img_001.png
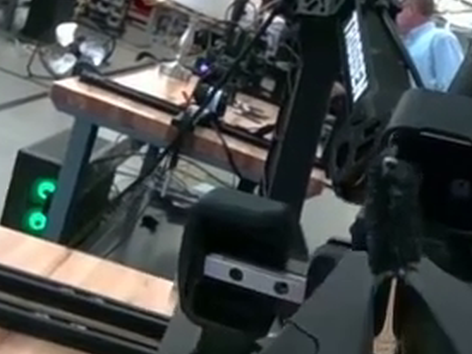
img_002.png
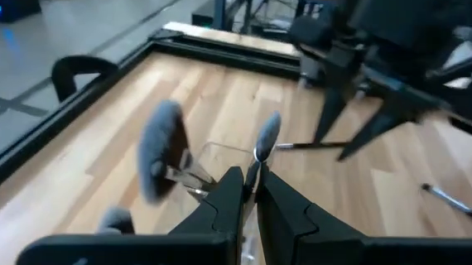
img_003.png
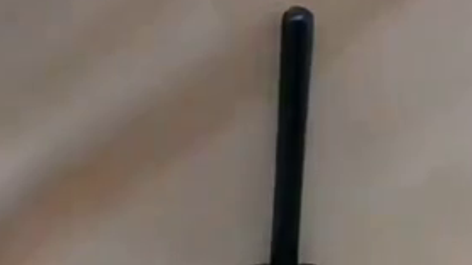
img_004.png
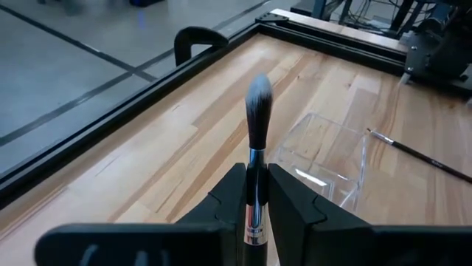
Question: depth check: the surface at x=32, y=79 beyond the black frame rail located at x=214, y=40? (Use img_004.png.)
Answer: Yes.

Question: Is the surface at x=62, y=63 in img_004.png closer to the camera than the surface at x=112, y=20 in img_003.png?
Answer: No.

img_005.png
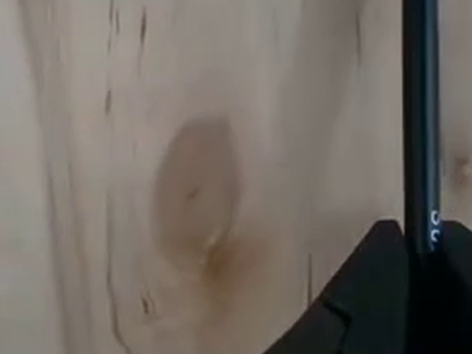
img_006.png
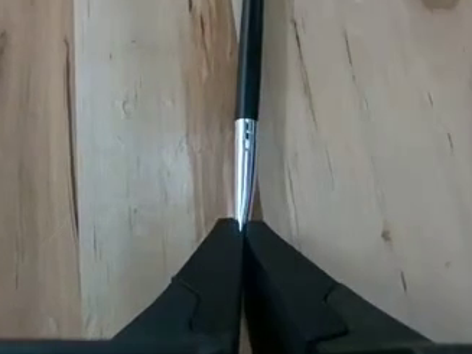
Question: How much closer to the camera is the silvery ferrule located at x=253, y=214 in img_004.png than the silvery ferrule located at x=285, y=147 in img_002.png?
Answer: 0.270m.

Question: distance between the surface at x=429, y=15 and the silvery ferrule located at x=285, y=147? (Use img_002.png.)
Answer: 0.231m.

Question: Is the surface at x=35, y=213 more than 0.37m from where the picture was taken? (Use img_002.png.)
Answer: No.

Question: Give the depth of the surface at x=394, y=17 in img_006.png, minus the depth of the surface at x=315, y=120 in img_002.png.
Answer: -0.297m.

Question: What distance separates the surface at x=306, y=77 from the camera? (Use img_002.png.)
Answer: 0.504m.

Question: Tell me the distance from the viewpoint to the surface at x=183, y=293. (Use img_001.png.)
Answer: 0.240m.

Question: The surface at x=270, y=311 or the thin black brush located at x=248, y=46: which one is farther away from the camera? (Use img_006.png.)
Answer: The thin black brush located at x=248, y=46.

